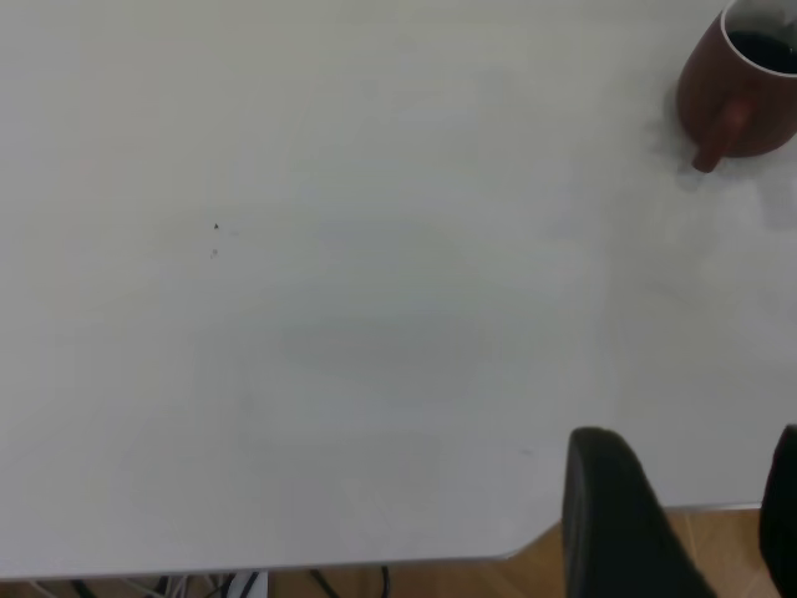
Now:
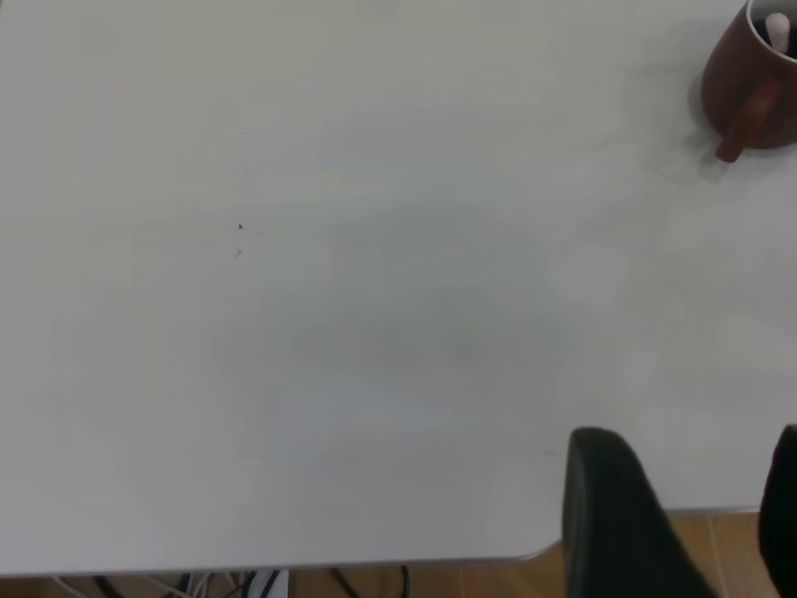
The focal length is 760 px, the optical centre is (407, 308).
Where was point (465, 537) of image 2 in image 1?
[444, 539]
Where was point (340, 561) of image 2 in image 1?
[323, 562]
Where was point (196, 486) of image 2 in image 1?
[177, 488]
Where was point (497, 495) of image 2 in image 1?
[476, 497]
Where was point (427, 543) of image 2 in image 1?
[408, 545]
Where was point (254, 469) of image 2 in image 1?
[236, 471]
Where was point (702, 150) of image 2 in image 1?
[679, 158]
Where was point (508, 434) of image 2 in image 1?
[488, 436]
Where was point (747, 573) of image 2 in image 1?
[723, 573]
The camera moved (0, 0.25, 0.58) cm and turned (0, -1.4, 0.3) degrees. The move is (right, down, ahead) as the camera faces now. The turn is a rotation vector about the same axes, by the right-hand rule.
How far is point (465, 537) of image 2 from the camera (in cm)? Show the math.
Same point in image 1: (444, 539)
Lens distortion: small
With the camera's turn undone = (444, 539) rotated by (0, 1.4, -0.3) degrees = (464, 539)
Disparity in y = 539 - 537 = 2 px, too small to triangulate
Depth by eye ≈ 45.3 cm
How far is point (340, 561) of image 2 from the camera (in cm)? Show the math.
Same point in image 1: (323, 562)
Lens distortion: small
With the camera's turn undone = (323, 562) rotated by (0, 1.4, -0.3) degrees = (343, 562)
Disparity in x = 343 - 340 = 3 px, too small to triangulate
Depth by eye ≈ 44.9 cm
